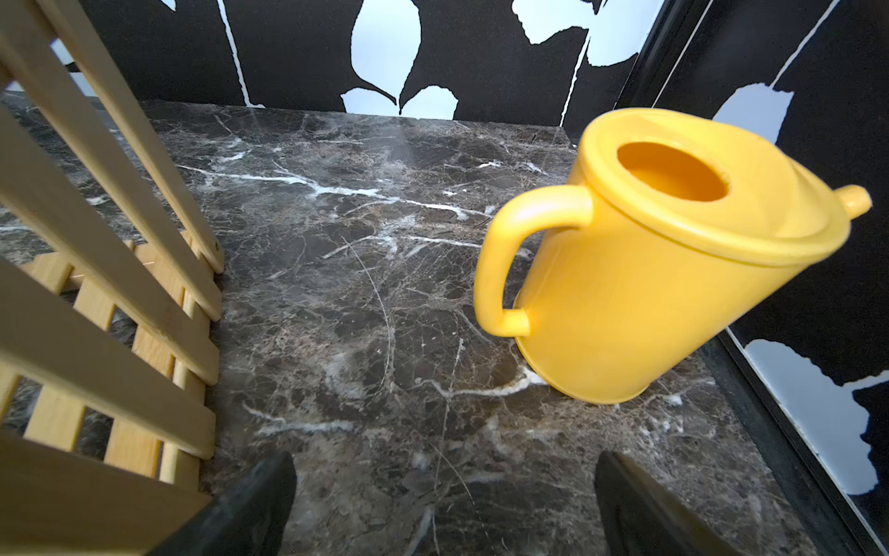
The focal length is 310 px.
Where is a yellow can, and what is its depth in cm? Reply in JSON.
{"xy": [686, 218], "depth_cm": 10.2}
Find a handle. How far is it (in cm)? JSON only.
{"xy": [547, 207], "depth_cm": 12.4}
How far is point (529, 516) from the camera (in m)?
0.15
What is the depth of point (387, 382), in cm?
18.2
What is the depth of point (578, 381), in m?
0.18
